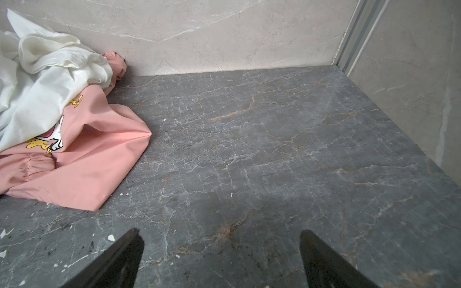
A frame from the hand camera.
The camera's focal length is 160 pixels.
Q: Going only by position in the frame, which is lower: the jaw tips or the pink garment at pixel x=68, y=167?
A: the jaw tips
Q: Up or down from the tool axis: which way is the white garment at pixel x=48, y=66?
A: up
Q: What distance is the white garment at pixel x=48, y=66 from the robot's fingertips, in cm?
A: 32.8 cm
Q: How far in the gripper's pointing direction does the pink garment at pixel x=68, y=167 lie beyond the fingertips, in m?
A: 0.103 m
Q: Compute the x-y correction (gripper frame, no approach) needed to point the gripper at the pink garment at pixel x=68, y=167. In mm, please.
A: left by 184 mm, down by 25 mm
